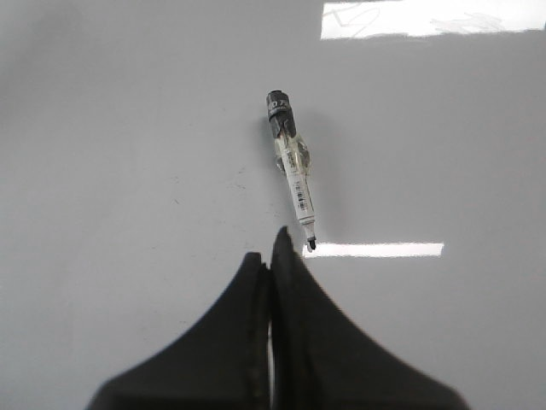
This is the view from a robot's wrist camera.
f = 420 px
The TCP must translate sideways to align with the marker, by 1.9 cm right.
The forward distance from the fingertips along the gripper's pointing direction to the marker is 22.9 cm.
